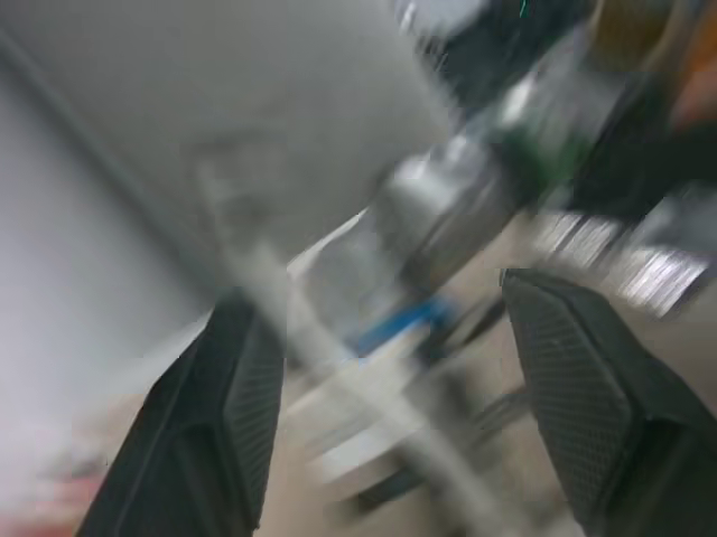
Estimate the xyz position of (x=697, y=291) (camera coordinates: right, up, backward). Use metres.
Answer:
(0.185, -0.014, -0.241)

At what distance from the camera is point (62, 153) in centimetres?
84.3

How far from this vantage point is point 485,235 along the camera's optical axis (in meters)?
0.226

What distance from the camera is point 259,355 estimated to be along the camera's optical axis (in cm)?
7.4

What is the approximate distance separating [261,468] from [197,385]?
0.070 ft

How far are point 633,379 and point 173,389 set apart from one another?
0.212 feet

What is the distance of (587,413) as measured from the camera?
68mm

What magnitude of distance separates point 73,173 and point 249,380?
0.973 metres

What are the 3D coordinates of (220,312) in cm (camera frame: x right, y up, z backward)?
(-2.4, -0.8, -7.4)

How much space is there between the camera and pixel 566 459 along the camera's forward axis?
0.075 m

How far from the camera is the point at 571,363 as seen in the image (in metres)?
0.072

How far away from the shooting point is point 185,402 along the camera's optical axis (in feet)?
0.201

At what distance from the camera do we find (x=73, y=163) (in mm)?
853

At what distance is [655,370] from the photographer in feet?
0.207

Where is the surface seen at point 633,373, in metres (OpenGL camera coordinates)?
(0.039, -0.015, -0.062)
